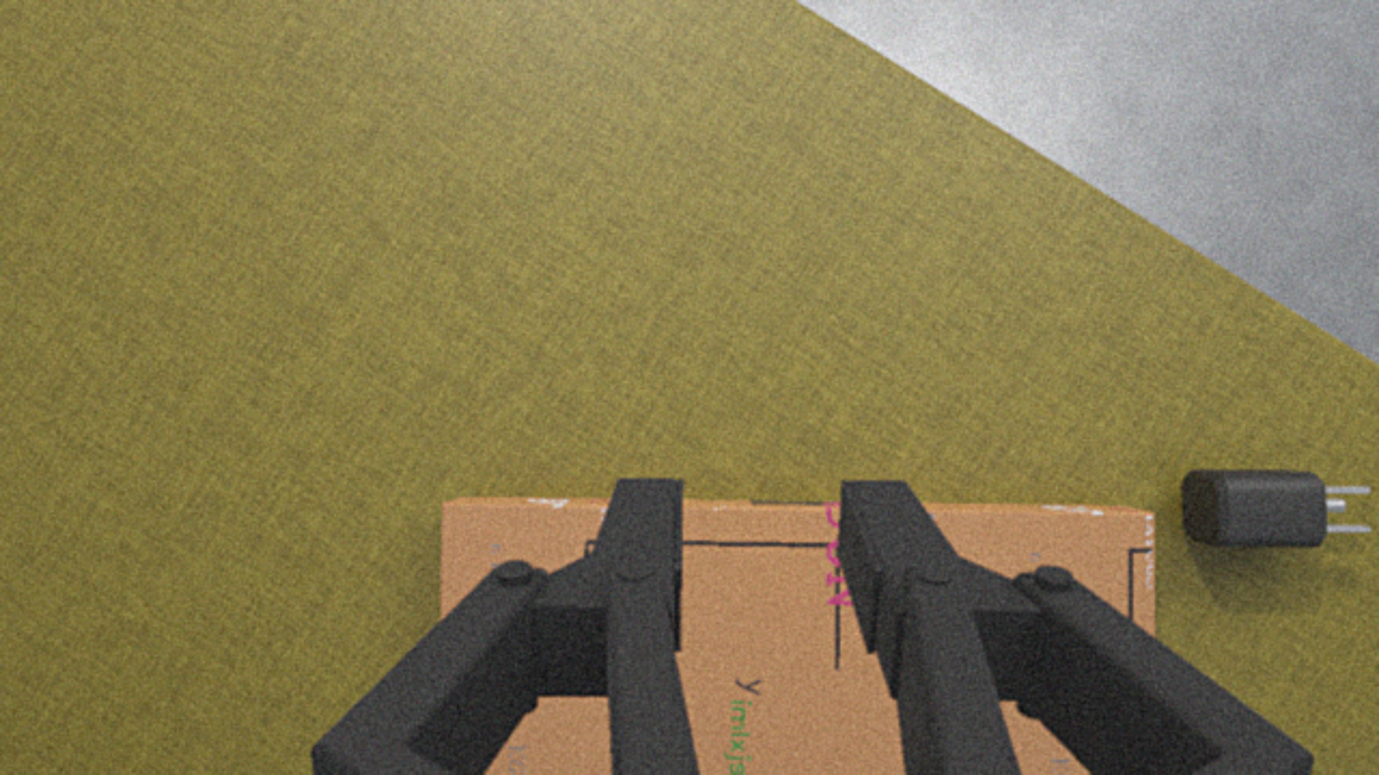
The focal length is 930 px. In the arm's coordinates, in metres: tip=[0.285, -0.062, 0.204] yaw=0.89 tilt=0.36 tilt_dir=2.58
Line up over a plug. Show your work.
Plug: pixel (1259, 509)
Going straight down, the gripper lands at: (742, 460)
Gap right in the picture ≈ 0.165 m
Gap up in the picture ≈ -0.012 m
Picture right, in the arm's axes = (cos(yaw), sin(yaw)) = (cos(0.89), sin(0.89)) = (0.629, 0.777)
Picture up, in the arm's axes = (-sin(yaw), cos(yaw)) = (-0.777, 0.629)
Move = gap right · picture right + gap up · picture up = 0.165 · (0.629, 0.777) + (-0.012) · (-0.777, 0.629) = (0.113, 0.121) m
Goal = tip + move = (0.285, -0.062) + (0.113, 0.121) = (0.398, 0.059) m
Distance to move = √(0.113² + 0.121²) = 0.166 m
Lined up already (within 0.02 m)? 0.166 ≥ 0.02, so no
